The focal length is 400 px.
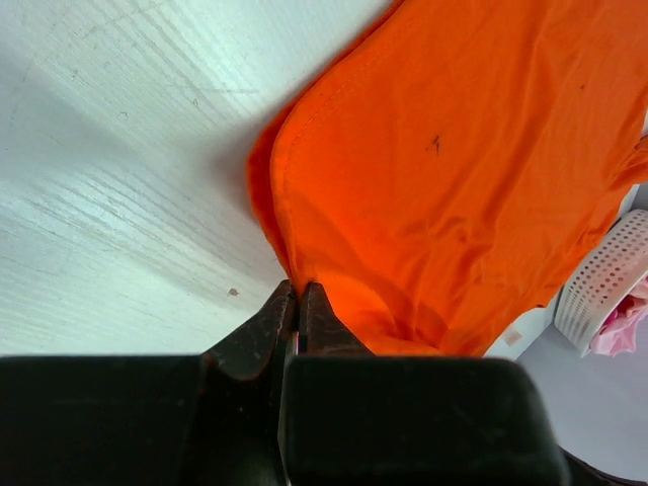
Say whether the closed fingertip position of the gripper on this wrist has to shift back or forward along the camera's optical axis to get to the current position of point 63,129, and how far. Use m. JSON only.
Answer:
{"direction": "back", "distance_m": 0.021}

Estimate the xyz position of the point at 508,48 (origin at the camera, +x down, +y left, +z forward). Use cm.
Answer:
(-12.1, -11.7, 23.9)

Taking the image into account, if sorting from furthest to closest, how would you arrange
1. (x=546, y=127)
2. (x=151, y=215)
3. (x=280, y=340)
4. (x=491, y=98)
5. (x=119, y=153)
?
(x=546, y=127) > (x=491, y=98) > (x=151, y=215) > (x=119, y=153) > (x=280, y=340)

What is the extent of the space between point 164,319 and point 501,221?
316mm

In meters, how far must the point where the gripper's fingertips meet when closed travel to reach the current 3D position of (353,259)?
0.120

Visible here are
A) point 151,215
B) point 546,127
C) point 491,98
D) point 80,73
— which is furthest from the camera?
point 546,127

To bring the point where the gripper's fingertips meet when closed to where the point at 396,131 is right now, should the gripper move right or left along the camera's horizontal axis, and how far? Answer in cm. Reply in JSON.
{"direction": "right", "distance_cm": 5.0}

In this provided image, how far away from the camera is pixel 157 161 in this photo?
0.504 ft

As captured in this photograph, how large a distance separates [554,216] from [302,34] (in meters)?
0.419

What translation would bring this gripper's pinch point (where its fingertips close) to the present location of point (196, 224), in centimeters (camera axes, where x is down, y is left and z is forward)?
(-2.7, 4.9, 3.2)

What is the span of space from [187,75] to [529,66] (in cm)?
22.6

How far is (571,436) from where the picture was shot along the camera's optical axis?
841 millimetres

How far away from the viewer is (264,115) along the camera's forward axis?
6.67 inches

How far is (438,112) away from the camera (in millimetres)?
234

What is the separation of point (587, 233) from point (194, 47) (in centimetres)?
60.2

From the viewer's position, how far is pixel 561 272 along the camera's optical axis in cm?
59.4

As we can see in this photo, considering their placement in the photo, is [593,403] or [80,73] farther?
[593,403]

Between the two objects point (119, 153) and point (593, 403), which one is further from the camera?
point (593, 403)

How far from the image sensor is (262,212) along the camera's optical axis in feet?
0.631

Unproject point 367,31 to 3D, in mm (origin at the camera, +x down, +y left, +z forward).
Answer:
(-96, -23, 176)

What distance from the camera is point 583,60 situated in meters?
0.301

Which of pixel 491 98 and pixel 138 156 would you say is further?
pixel 491 98

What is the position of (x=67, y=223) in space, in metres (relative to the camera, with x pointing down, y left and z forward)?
(-0.009, 0.093, 0.147)

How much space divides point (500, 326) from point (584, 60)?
364 millimetres

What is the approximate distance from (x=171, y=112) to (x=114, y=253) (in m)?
0.063

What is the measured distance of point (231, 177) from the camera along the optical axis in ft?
0.583

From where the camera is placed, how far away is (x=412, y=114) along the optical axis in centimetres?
22.3
